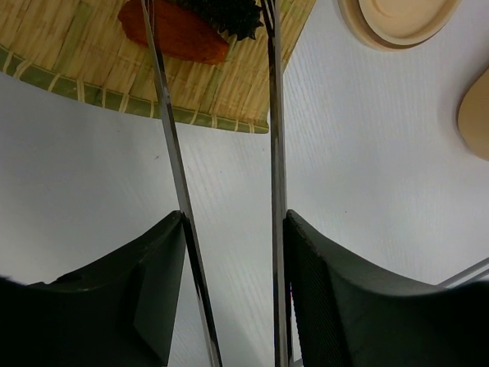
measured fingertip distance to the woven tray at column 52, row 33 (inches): 5.9
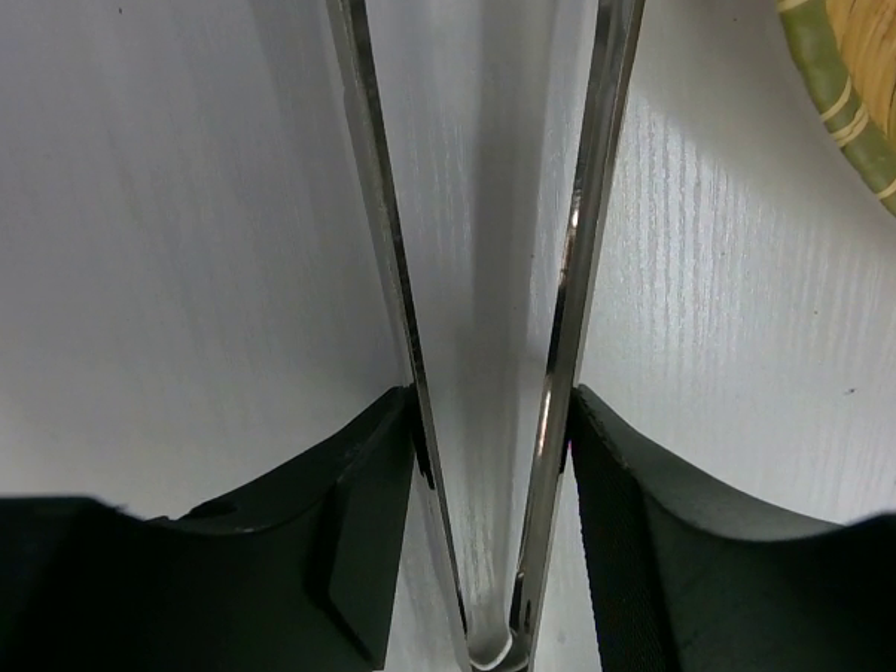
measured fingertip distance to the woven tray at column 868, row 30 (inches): 4.5
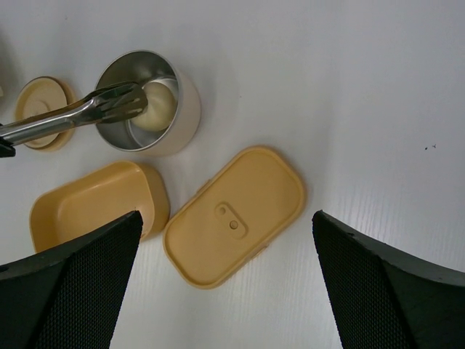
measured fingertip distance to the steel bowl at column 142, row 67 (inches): 10.5
